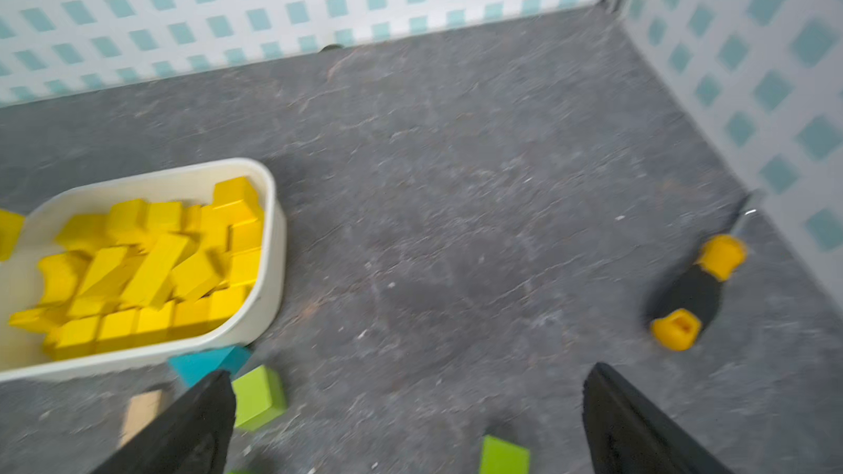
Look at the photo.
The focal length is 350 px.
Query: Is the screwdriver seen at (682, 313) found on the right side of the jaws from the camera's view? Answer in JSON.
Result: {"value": true}
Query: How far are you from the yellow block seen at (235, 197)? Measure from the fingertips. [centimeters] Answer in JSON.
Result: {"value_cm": 29.3}
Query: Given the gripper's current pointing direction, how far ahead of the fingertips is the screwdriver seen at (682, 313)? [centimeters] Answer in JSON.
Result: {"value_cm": 14.3}
